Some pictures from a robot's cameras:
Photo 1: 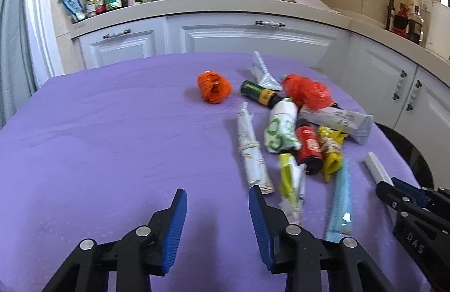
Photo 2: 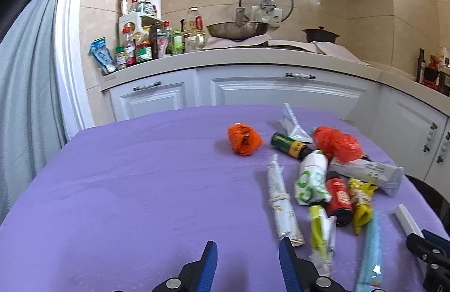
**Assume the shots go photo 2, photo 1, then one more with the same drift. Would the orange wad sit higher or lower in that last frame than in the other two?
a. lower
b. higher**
b

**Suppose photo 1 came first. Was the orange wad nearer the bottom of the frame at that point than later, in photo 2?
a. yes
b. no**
b

